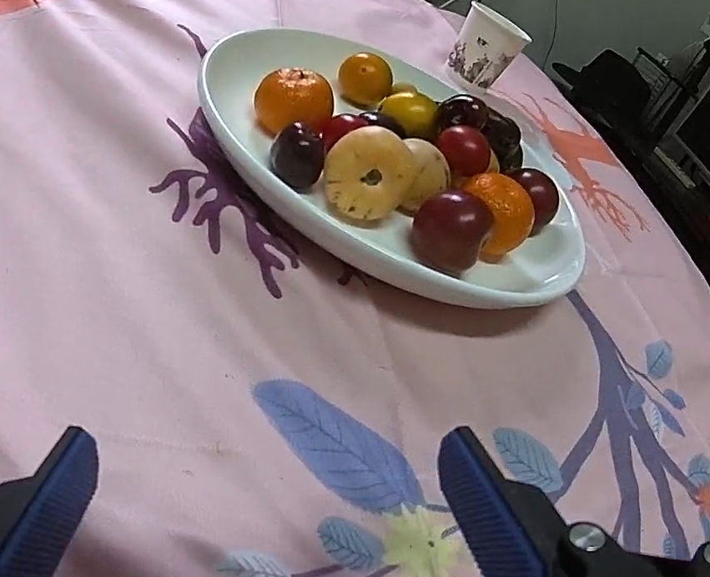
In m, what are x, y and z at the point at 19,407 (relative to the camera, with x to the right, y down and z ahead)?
(-0.103, 0.038, 0.131)

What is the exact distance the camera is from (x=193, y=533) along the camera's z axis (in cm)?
13.4

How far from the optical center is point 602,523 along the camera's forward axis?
8.18 inches

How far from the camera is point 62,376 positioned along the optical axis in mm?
146

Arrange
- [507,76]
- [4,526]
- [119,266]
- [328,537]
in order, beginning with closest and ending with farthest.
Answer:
[4,526]
[328,537]
[119,266]
[507,76]

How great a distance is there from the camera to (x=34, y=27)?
0.27 meters

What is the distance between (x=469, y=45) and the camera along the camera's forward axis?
473 mm

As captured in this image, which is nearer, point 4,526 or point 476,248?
point 4,526

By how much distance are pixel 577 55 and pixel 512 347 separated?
1.41 m

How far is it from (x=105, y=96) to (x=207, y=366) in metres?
0.17

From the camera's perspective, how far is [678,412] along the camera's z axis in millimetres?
293

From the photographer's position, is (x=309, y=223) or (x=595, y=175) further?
(x=595, y=175)

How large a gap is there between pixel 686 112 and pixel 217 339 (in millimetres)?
1706

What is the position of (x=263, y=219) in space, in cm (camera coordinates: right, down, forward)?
(-4.2, -3.2, 23.2)

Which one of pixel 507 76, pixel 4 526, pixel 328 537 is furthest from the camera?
pixel 507 76

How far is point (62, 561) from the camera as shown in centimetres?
11.0

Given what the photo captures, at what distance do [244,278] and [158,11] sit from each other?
0.27 metres

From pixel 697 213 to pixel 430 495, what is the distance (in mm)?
1126

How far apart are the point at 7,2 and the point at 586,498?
49.9 cm

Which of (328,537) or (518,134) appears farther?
(518,134)

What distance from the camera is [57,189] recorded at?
0.20 metres

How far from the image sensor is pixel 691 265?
1.525ft

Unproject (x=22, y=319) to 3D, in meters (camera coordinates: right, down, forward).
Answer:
(-0.114, 0.011, 0.151)
